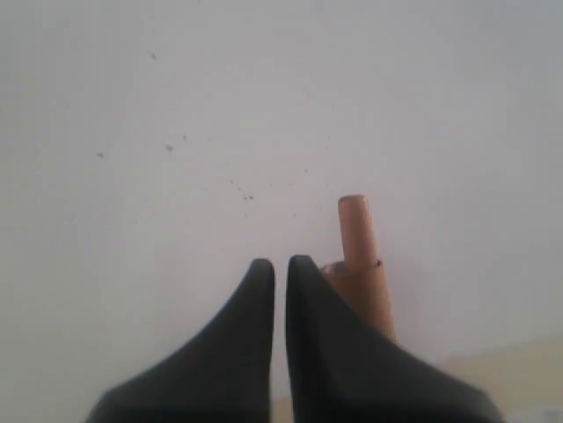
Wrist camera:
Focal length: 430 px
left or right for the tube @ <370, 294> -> Right.
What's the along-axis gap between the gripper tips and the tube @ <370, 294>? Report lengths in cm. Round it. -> 17 centimetres.
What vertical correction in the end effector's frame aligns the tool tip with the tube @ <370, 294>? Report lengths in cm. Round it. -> 11 centimetres down.
